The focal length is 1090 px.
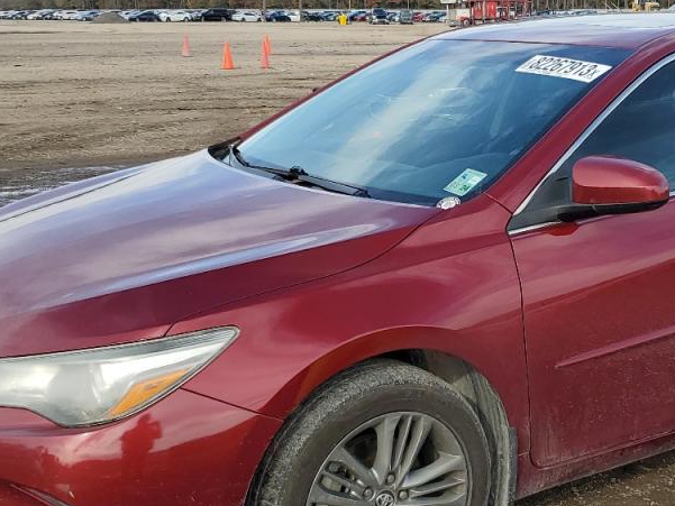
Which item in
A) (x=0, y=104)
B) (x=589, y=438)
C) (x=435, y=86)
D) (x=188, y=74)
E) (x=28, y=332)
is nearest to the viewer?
(x=28, y=332)

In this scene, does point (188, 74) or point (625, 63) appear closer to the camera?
point (625, 63)

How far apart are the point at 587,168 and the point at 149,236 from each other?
127 cm

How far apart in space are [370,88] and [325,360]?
171 centimetres

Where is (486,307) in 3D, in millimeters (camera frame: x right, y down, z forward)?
(418, 153, 3014)

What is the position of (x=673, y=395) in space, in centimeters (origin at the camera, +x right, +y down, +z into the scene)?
(109, 46, 341)

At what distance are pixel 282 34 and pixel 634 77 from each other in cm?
5844

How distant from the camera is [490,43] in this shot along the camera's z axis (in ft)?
13.4

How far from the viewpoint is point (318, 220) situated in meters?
3.16

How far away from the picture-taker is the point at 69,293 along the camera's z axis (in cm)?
287

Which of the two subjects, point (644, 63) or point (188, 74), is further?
point (188, 74)

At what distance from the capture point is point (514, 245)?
3.09 metres

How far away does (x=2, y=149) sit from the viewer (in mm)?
12674

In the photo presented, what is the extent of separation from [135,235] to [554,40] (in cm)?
165

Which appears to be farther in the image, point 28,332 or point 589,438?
point 589,438

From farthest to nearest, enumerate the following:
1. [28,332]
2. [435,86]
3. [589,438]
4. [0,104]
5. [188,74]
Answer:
[188,74]
[0,104]
[435,86]
[589,438]
[28,332]

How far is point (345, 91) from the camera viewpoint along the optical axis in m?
4.32

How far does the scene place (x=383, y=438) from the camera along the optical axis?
9.48ft

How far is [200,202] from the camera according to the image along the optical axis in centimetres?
350

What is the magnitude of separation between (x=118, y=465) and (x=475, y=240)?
1144 mm

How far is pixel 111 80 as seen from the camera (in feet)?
76.4

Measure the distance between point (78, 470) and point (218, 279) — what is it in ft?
1.90

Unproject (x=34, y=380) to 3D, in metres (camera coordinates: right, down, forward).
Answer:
(-0.72, 0.31, 2.68)
